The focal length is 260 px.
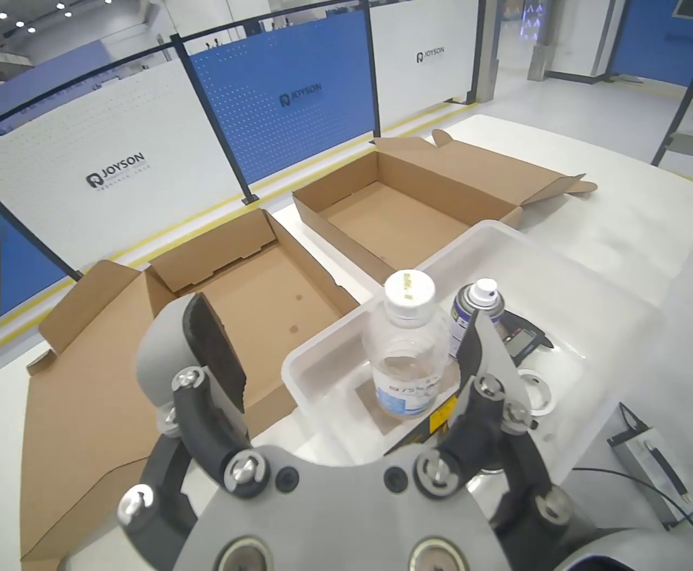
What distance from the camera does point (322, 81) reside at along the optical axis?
6.806ft

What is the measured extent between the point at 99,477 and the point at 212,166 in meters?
2.305

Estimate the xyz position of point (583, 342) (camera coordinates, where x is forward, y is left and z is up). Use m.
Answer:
(0.293, -0.288, -0.054)

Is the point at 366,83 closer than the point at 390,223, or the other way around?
the point at 390,223

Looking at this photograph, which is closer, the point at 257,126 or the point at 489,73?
the point at 257,126

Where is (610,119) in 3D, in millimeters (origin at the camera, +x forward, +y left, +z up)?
(2230, -2612, 1724)

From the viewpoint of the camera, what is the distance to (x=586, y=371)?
0.274m

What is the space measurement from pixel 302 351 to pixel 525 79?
4902 mm

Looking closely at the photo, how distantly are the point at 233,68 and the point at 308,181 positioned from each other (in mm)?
935

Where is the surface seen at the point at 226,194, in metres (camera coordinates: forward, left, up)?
(2.217, 1.001, 0.884)

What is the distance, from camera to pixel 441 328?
174mm

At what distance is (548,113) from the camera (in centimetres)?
245.6

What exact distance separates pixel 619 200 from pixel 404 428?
571 mm

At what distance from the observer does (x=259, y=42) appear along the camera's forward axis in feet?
5.579

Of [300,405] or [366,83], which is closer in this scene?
[300,405]

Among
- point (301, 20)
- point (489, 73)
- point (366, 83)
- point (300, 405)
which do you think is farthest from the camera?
point (489, 73)

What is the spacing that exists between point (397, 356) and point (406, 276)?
0.057 m

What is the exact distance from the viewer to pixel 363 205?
1.734 feet

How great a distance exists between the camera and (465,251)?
0.309 metres

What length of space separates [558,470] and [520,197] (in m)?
0.359

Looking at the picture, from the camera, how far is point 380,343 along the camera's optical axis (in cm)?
18.1

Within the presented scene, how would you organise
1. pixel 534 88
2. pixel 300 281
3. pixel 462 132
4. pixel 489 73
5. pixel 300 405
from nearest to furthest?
1. pixel 300 405
2. pixel 300 281
3. pixel 462 132
4. pixel 489 73
5. pixel 534 88

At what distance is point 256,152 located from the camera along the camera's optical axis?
7.051 ft
